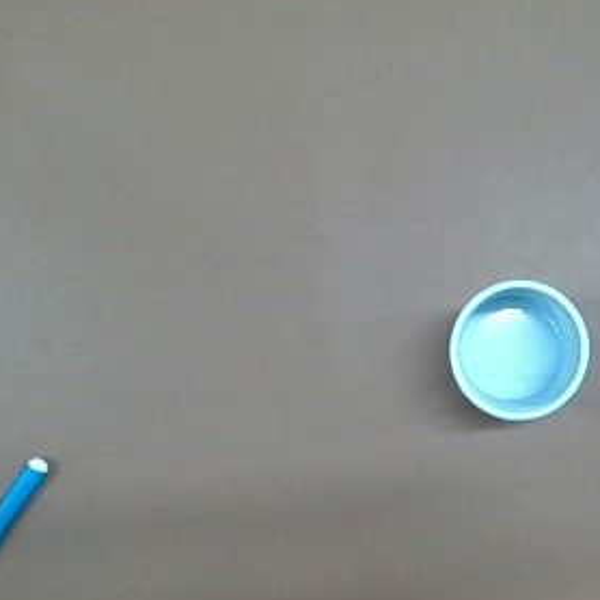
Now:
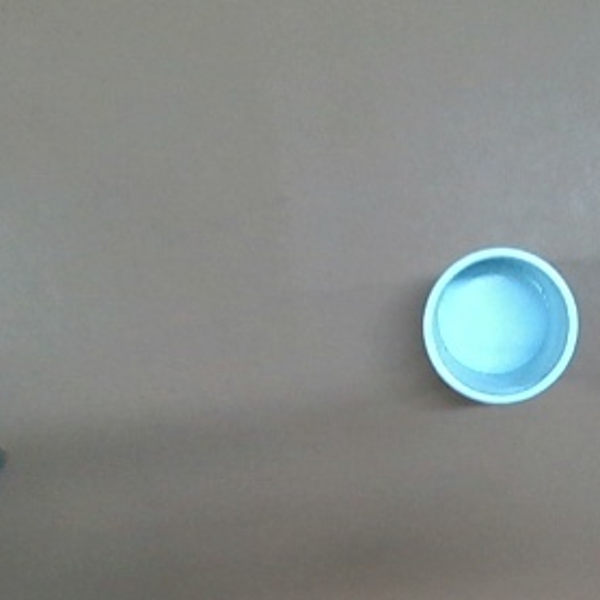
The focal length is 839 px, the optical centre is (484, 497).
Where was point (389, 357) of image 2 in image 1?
[414, 382]
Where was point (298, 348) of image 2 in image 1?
[332, 372]
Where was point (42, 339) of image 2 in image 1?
[97, 360]
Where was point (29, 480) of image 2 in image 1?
[75, 490]
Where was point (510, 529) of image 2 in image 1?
[522, 545]
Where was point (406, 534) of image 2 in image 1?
[425, 547]
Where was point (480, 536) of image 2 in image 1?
[494, 550]
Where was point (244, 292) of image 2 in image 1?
[285, 320]
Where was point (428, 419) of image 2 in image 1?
[449, 440]
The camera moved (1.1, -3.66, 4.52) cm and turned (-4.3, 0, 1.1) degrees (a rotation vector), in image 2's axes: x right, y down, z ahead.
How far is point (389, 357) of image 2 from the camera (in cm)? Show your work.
In image 1: (414, 382)
Lens distortion: small
Corrected for the turn = (414, 382) rotated by (4.3, 0, -1.1) degrees = (410, 318)
Parallax in y = 318 − 357 = -39 px
Pixels from centre = 318 − 497 = -179 px
Depth = (focal length × move down − pixels from centre × move ahead) / parallax = (839 × (-3.66) − (-179) × 4.52) / (-39) = (-3070.74 − (-809.08)) / (-39) = -2261.66 / (-39) = 58.0 cm
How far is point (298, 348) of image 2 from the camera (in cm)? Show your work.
In image 1: (332, 372)
Lens distortion: small
Corrected for the turn = (332, 372) rotated by (4.3, 0, -1.1) degrees = (327, 310)
Parallax in y = 310 − 348 = -38 px
Pixels from centre = 310 − 497 = -187 px
Depth = (focal length × move down − pixels from centre × move ahead) / parallax = (839 × (-3.66) − (-187) × 4.52) / (-38) = (-3070.74 − (-845.24)) / (-38) = -2225.5 / (-38) = 58.6 cm
